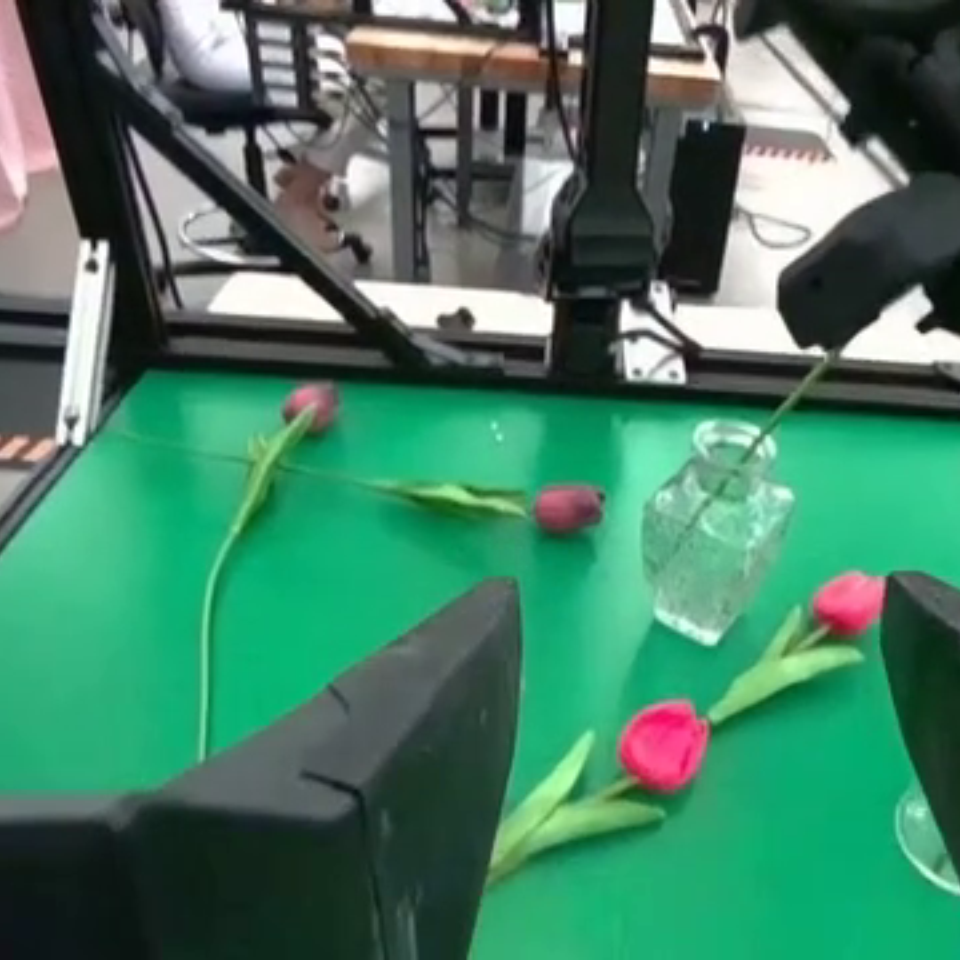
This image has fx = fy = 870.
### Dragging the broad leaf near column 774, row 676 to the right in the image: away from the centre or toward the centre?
Away from the centre

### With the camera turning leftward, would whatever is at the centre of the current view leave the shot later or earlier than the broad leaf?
Later

